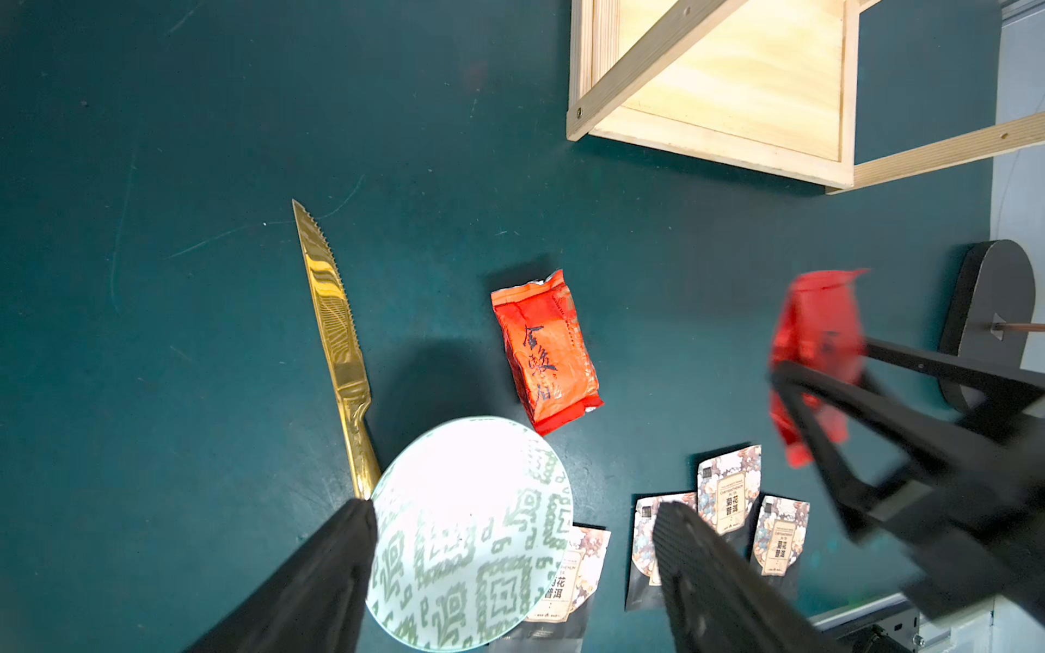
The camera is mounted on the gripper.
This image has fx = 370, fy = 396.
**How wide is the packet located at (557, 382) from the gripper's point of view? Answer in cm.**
5.2 cm

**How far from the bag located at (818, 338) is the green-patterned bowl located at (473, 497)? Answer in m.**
0.210 m

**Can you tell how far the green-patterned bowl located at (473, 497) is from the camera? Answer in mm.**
244 mm

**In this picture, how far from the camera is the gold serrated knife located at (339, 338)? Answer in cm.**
22.1 cm

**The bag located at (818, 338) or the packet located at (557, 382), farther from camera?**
The packet

